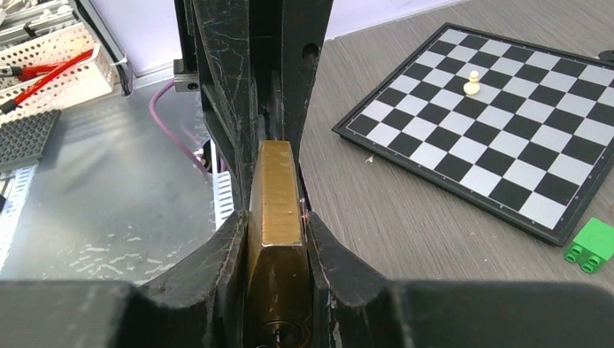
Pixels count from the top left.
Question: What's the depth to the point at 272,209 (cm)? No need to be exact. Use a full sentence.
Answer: The estimated depth of the point at 272,209 from the camera is 10 centimeters.

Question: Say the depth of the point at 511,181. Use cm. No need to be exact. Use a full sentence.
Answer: Seen from the camera, the point at 511,181 lies at a depth of 47 centimeters.

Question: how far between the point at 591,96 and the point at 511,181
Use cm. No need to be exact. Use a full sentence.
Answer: From the point at 591,96 to the point at 511,181 it is 18 centimeters.

